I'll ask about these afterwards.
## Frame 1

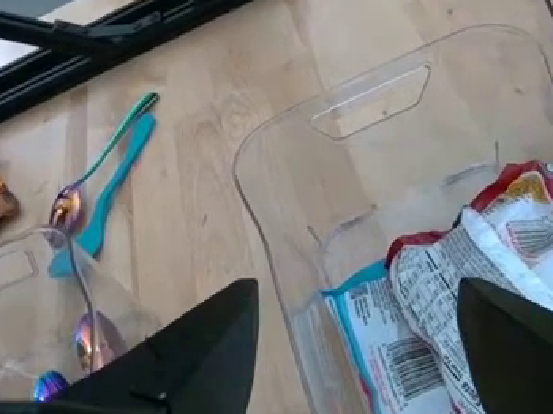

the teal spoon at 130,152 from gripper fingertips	41cm
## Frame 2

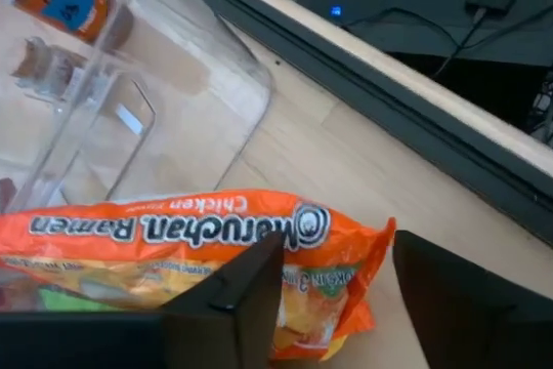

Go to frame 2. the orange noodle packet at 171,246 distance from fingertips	5cm
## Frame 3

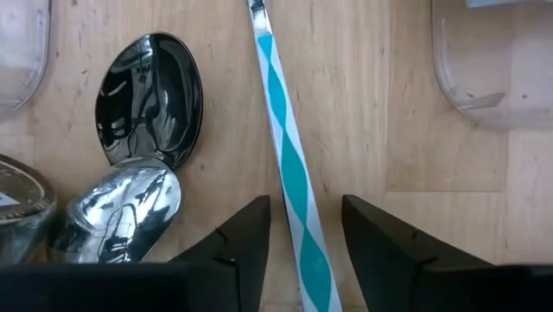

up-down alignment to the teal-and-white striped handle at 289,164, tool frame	2cm up
